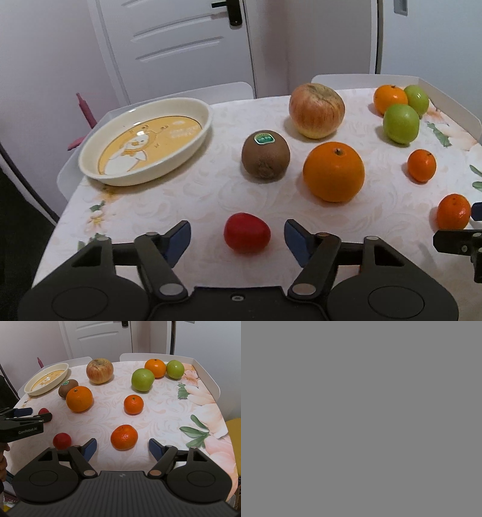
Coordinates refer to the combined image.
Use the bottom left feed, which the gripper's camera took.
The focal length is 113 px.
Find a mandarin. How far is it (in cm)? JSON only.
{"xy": [124, 437], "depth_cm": 14.8}
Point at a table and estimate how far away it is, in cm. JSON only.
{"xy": [165, 414], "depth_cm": 20.3}
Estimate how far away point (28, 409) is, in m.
0.186
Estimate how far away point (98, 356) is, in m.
1.193
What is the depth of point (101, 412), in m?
0.223
